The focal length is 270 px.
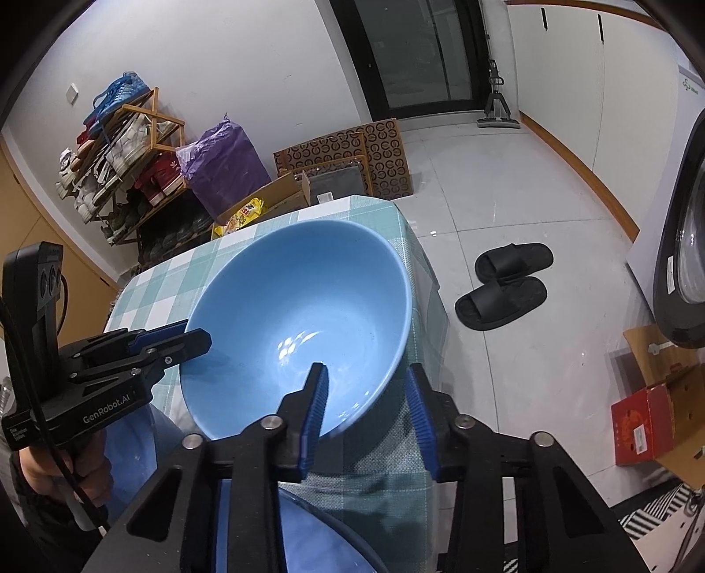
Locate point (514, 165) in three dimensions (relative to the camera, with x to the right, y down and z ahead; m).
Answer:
(0.693, -0.653, 0.996)

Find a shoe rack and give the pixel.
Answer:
[154,120]

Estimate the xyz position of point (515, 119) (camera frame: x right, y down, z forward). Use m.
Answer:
(0.937, -1.158, 1.194)

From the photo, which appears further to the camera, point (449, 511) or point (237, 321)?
point (449, 511)

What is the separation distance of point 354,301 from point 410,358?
62 millimetres

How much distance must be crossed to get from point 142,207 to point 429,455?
1.260m

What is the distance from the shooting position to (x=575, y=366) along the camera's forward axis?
0.523 metres

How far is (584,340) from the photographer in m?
0.544

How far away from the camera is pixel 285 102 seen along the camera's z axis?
0.745m

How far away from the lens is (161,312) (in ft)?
1.169

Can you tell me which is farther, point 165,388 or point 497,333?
point 497,333

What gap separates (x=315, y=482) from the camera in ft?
0.570

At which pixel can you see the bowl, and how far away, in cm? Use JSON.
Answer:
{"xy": [304, 318], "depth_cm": 23.1}

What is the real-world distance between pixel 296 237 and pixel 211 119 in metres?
1.014

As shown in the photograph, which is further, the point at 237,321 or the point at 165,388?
the point at 165,388

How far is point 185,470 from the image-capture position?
0.168 ft

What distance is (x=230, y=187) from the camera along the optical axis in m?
0.766

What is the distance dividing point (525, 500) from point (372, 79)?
171.0cm

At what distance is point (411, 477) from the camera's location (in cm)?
16.0
